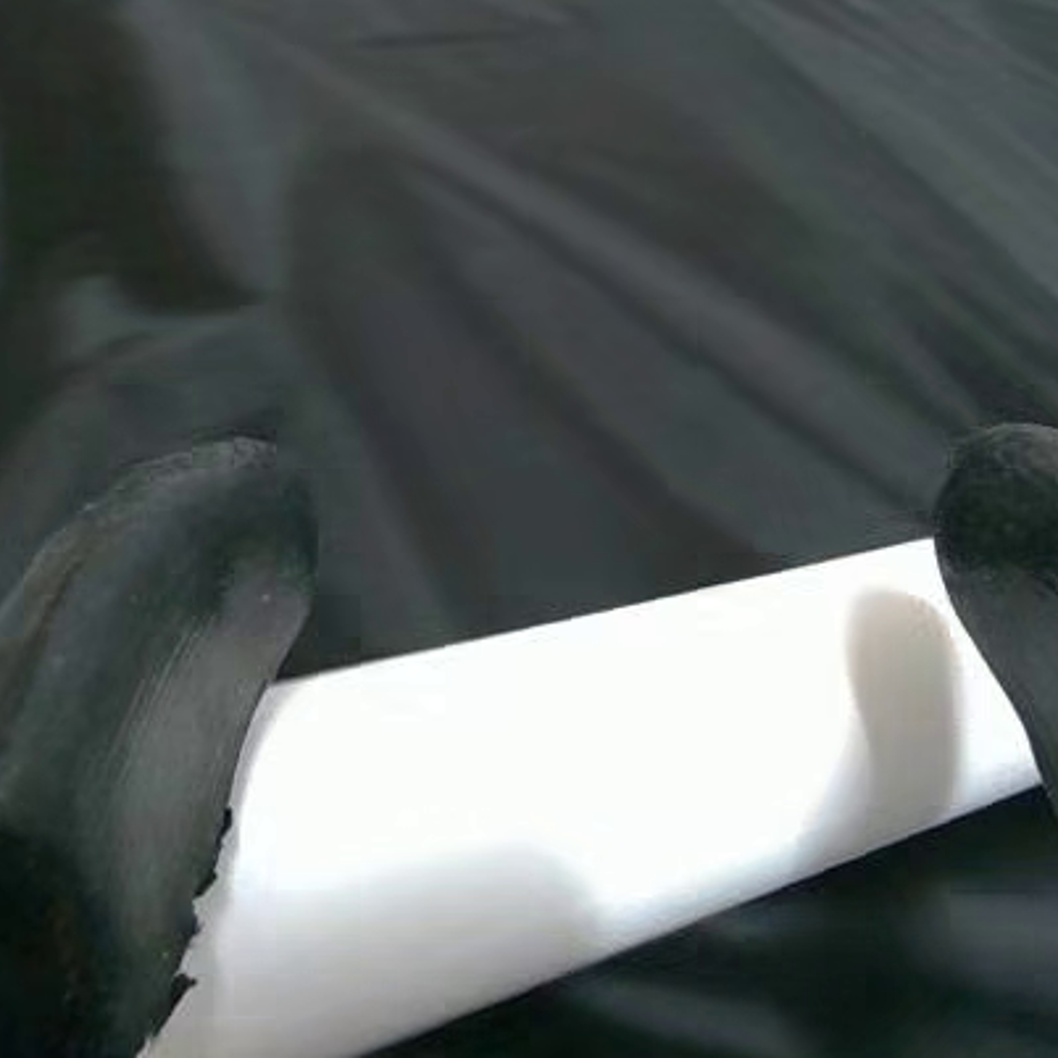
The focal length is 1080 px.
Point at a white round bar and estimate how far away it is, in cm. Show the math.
Pixel: (472, 819)
Edges: (491, 639), (609, 952)
Apparent size = sqrt((609 - 491)^2 + (952 - 639)^2) = 335 px
Actual size: about 3.1 cm
Depth = focal length * actual size / apparent size = 1080 * 3.1 / 335 = 10.0 cm
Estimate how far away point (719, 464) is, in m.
0.171
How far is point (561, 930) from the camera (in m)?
0.099
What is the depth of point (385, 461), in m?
0.164
